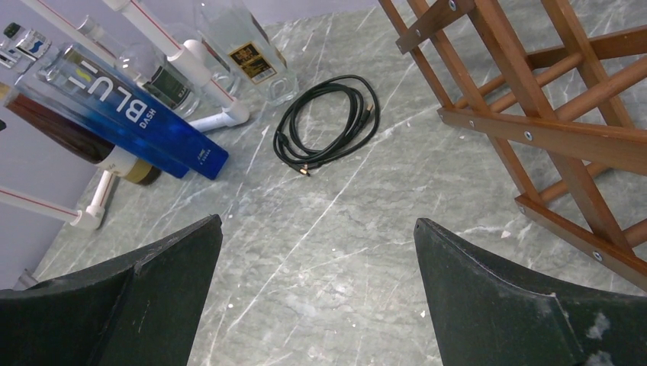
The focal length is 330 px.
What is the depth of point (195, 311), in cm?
12.1
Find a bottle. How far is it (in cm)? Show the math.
Position in the image: (230, 30)
Opposite edges: (227, 61), (264, 33)
Span in the image = √((264 − 227)² + (61 − 33)²) = 46 px
True span ≈ 7.2 cm
Depth = focal length × true span ÷ span in the image = 330 × 7.2 ÷ 46 = 51.7 cm
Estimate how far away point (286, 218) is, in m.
0.490
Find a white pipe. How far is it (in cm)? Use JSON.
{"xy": [194, 69], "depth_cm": 51.2}
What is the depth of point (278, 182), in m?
0.530
